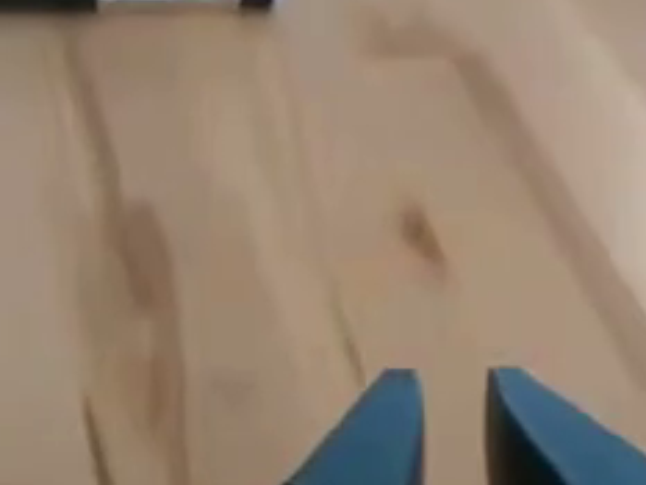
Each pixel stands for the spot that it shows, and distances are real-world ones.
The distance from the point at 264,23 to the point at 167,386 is 12.6 cm.
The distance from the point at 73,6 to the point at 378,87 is 8.7 cm.
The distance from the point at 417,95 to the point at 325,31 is 3.5 cm.
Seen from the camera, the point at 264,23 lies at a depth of 26.6 cm.
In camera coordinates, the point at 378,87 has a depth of 25.5 cm.
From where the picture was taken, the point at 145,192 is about 21.6 cm away.
